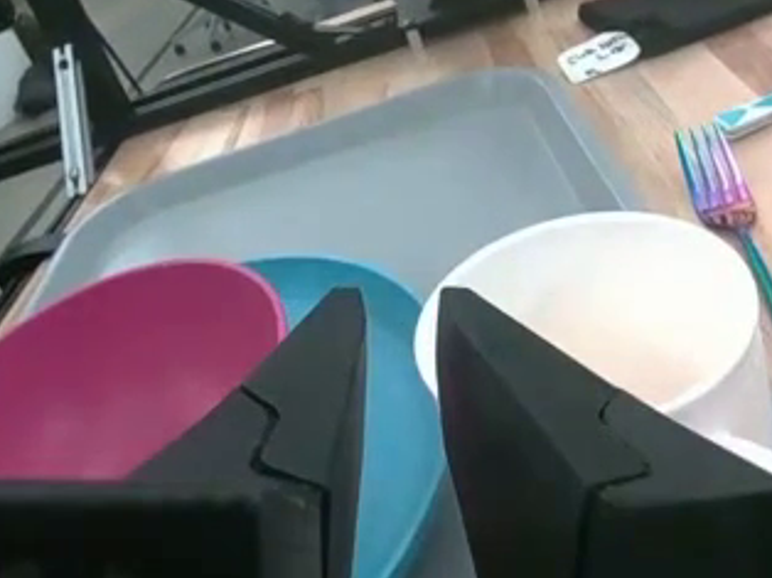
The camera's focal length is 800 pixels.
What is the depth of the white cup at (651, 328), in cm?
21.8
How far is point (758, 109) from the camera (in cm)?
42.5
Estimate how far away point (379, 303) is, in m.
0.365
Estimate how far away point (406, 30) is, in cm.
73.6
